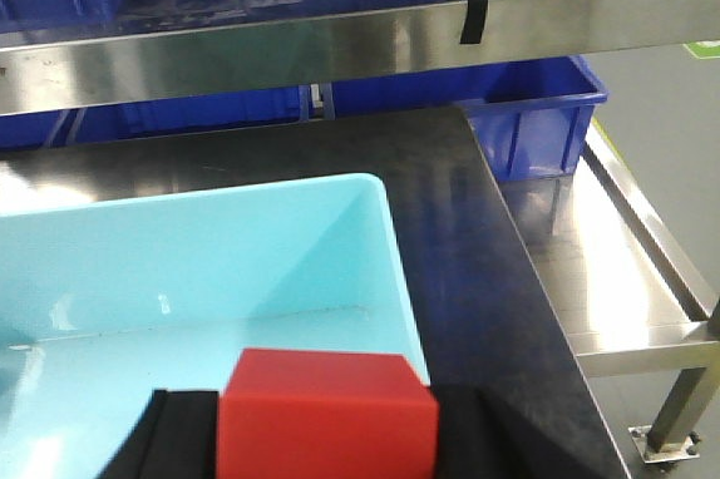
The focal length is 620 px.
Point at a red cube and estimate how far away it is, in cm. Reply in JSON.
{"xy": [328, 431], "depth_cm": 9.4}
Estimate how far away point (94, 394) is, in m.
0.372
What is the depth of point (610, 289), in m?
0.964
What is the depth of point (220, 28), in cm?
51.4
